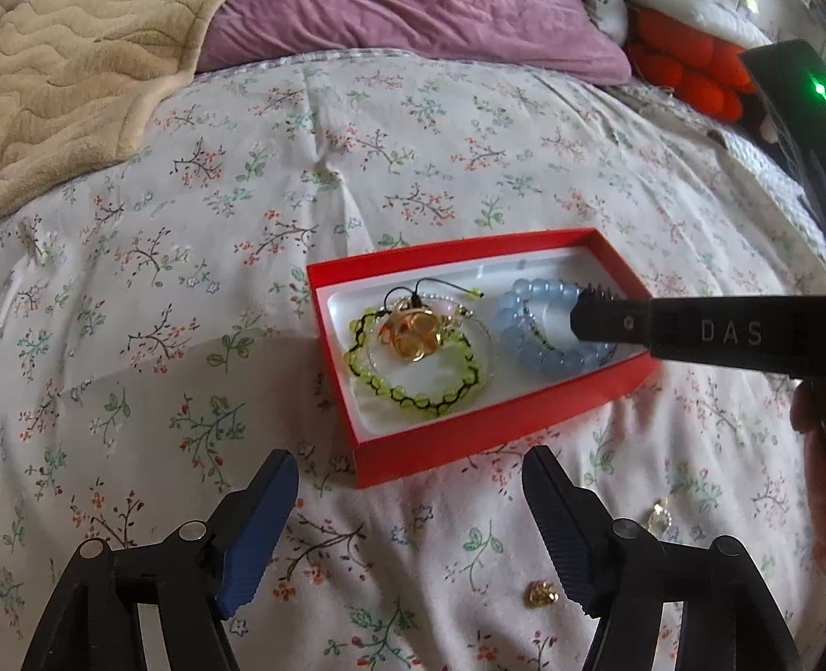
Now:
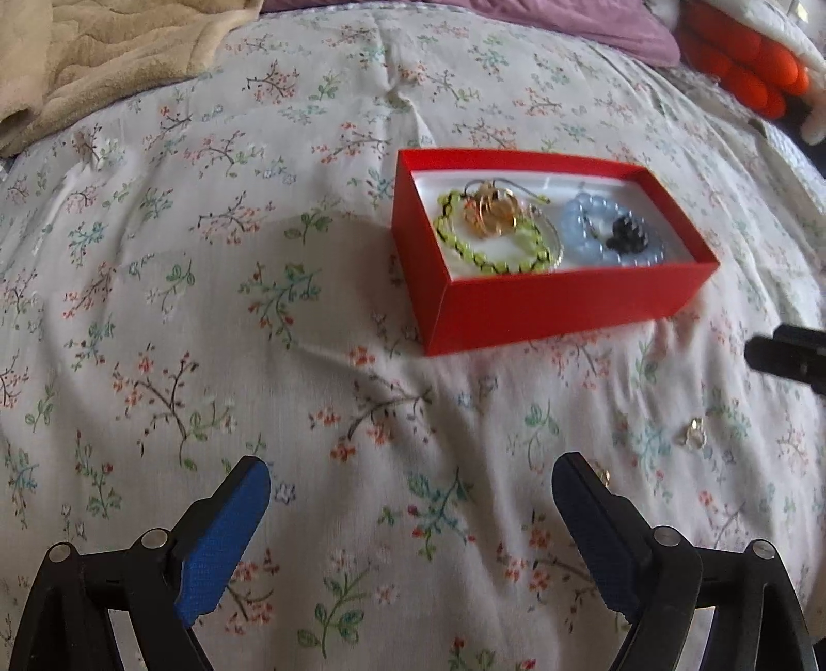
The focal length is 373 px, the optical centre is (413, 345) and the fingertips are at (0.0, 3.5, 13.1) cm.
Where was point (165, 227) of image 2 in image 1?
[100, 348]
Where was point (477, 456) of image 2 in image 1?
[415, 589]
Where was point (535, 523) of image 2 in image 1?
[481, 641]
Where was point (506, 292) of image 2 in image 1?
[423, 436]
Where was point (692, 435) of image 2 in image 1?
[655, 521]
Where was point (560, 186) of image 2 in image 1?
[496, 270]
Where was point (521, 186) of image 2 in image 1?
[450, 282]
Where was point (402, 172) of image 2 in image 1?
[314, 291]
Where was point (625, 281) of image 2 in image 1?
[567, 388]
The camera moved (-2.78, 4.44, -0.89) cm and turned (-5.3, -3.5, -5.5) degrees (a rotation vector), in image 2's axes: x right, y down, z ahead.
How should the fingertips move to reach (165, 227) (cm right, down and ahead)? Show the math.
In image 1: (100, 348)
Lens distortion: too large to triangulate
Depth ~ 20.5 cm
Right of the camera ~ -16.9 cm
Down from the camera ~ -8.1 cm
From the fingertips = (right, down, depth) - fingertips = (-16.9, -8.1, 20.5) - (0.0, 3.5, 13.1) = (-16.9, -11.6, 7.4) cm
Is that point where the fingertips would close? no
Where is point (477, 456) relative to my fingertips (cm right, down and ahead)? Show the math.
In image 1: (415, 589)
Lens distortion: too large to triangulate
Depth ~ 15.7 cm
Right of the camera ~ 2.8 cm
Down from the camera ~ 4.9 cm
From the fingertips = (right, down, depth) - fingertips = (2.8, 4.9, 15.7) - (0.0, 3.5, 13.1) = (2.8, 1.4, 2.6) cm
Is that point where the fingertips would close? no
